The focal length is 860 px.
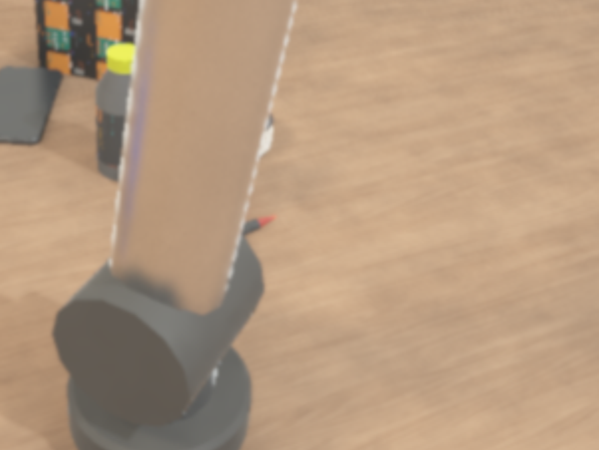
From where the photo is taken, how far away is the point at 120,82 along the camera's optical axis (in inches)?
28.40

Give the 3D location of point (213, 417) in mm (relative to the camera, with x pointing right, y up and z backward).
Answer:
(-54, -119, -539)

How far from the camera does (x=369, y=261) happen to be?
2.396 ft

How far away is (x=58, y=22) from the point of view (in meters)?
0.88

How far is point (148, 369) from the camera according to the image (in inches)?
18.57

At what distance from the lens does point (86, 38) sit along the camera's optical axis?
88.7 cm

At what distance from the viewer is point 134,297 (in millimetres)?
460

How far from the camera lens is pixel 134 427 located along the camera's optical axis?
52.4cm

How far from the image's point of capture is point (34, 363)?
0.60 m

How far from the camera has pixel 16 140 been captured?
2.617ft
